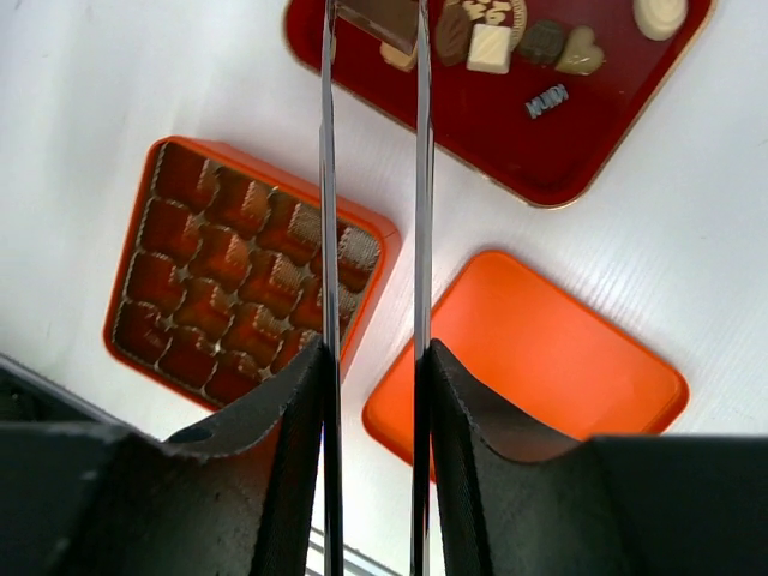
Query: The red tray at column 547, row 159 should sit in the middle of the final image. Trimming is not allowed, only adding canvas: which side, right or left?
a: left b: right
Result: b
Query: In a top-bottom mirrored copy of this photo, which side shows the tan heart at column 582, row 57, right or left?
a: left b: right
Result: b
